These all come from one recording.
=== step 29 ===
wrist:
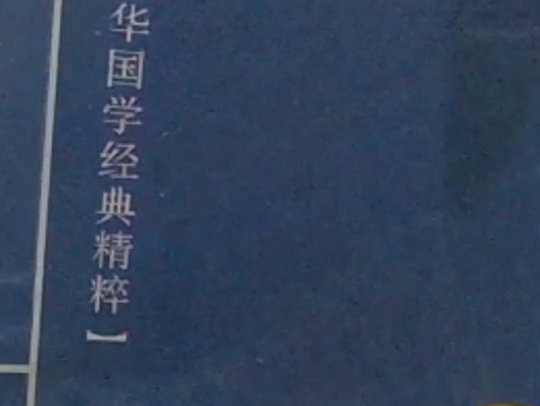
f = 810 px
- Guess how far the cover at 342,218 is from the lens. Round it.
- From where the picture was taken, the cover at 342,218 is about 4 inches away.
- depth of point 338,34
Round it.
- The camera is separated from point 338,34 by 4 inches.
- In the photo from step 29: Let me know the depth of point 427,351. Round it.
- The depth of point 427,351 is 4 inches.
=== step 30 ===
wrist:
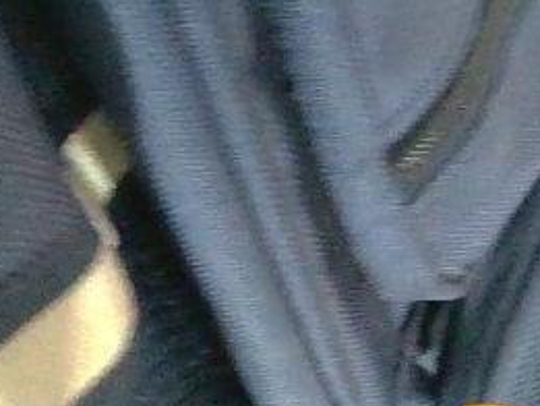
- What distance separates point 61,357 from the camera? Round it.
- Point 61,357 sits 3 inches from the camera.
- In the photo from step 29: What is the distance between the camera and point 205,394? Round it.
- Looking through the camera, point 205,394 is about 4 inches away.
